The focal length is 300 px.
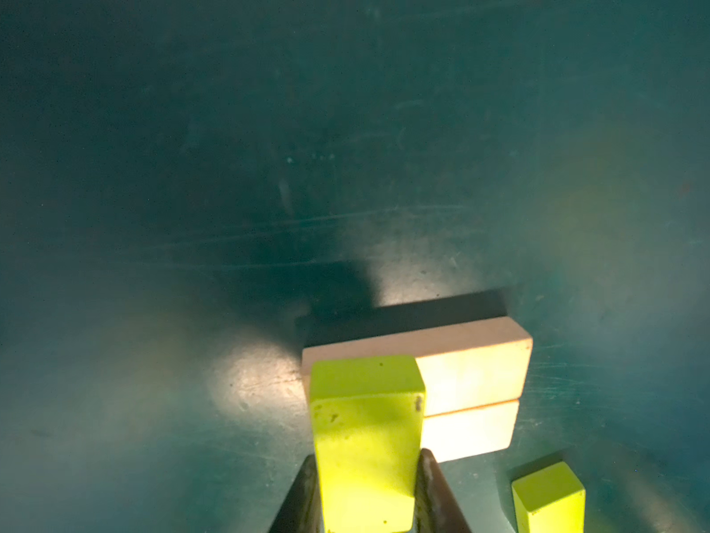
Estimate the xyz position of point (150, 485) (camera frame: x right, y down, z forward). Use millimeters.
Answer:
(-81, 81, 114)

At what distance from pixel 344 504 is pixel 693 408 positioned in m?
0.19

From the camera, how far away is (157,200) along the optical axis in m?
0.08

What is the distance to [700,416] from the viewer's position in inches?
5.81

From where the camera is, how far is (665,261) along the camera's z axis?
108 millimetres

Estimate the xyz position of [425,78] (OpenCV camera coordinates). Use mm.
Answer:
(18, -44, 78)

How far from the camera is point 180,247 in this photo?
8.5 cm

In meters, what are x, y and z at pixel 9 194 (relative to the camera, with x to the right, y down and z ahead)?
(-0.083, -0.016, 0.076)

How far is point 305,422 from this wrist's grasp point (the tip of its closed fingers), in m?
0.03

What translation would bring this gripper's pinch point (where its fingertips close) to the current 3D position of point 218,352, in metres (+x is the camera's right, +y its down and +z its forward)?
(-0.047, -0.031, 0.008)

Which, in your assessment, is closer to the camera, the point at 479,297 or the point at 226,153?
the point at 226,153

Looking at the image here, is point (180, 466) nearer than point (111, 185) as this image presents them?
No

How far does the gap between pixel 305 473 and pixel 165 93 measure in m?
0.10

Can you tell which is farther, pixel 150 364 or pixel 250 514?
pixel 250 514

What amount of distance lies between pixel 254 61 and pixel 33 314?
0.291ft

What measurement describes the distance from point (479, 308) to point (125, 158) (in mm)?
111

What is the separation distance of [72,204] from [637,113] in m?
0.16

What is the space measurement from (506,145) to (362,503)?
105 mm

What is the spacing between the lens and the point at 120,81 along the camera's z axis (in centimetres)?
7.1

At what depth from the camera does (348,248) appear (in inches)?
3.59

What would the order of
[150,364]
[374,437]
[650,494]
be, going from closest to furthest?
[374,437], [150,364], [650,494]

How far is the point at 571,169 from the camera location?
3.60 inches

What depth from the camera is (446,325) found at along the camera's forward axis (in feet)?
0.34

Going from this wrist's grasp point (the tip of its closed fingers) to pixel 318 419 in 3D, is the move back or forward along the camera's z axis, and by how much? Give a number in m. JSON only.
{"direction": "back", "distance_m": 0.017}

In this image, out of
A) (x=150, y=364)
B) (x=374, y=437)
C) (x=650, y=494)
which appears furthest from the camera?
(x=650, y=494)

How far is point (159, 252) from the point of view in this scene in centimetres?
8.5

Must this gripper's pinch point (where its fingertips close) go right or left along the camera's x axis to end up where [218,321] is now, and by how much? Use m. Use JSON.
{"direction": "left", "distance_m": 0.045}
